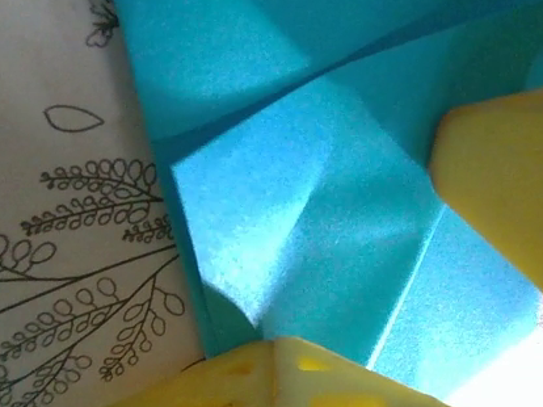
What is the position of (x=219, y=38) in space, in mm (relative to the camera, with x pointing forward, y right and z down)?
(68, -7, -22)

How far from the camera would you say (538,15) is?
0.103 m

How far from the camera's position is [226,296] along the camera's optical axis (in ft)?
0.275

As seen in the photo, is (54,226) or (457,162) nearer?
(54,226)

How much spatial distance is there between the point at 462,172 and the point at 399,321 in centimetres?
3.8

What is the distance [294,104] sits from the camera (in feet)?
0.255

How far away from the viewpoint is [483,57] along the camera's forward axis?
0.097 meters

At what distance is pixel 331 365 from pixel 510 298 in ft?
0.255

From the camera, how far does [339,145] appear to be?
3.34 inches

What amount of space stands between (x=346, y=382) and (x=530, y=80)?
0.252ft

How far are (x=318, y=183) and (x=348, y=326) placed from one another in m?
0.033

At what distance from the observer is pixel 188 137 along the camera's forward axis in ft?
0.234

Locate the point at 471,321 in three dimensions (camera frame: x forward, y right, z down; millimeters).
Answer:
(129, 50, 29)

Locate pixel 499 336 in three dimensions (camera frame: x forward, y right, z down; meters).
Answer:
(0.141, 0.062, 0.036)

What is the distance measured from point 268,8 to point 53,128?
0.033m

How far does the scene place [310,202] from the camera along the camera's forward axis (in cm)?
8.6

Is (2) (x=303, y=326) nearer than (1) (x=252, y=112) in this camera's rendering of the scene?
No

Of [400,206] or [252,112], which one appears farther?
[400,206]

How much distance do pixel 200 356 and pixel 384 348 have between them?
0.145ft

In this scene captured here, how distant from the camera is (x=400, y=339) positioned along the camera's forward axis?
11.4cm

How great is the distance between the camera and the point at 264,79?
74 millimetres
